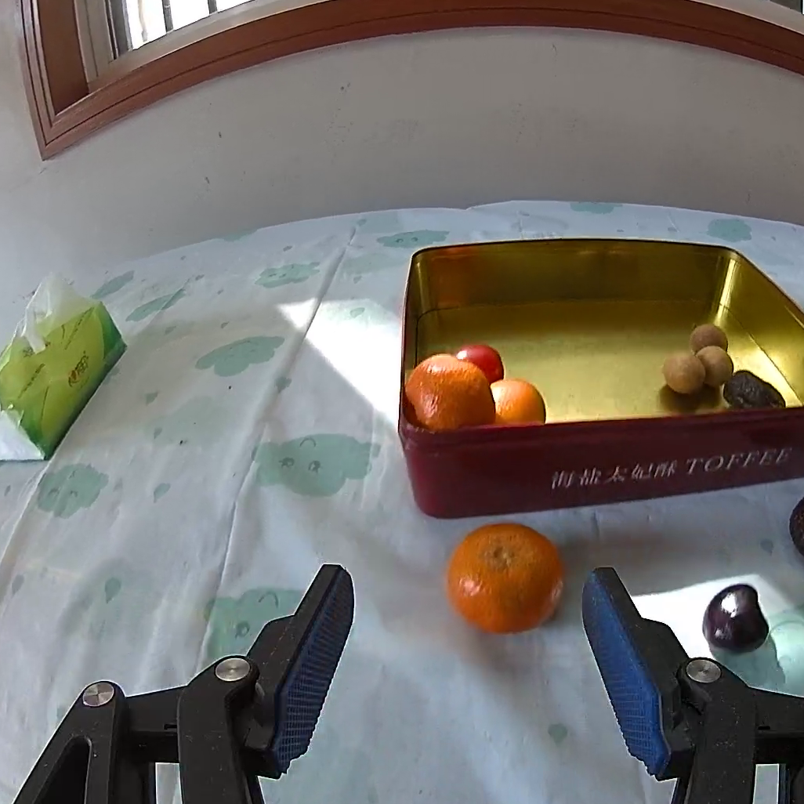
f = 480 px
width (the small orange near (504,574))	41 millimeters
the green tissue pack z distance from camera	269 millimeters
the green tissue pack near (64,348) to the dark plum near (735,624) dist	446 millimeters
